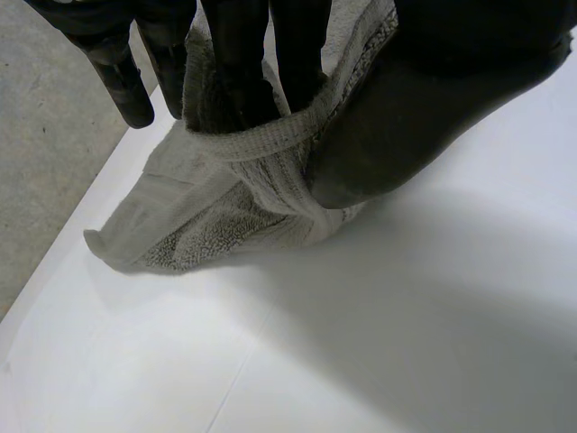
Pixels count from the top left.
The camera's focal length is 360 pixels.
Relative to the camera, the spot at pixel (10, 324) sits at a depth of 20 in.
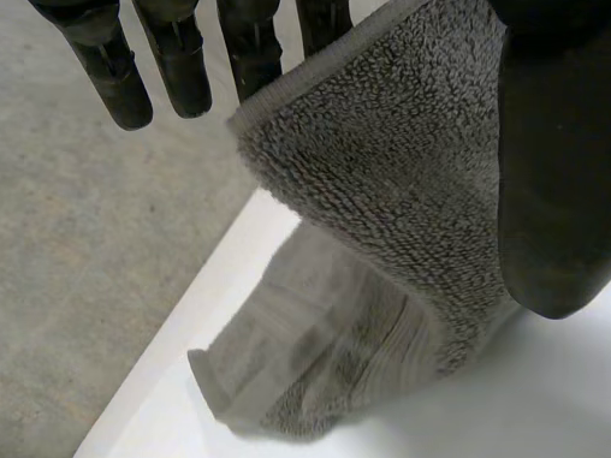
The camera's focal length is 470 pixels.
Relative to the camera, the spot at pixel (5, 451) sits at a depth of 23 in.
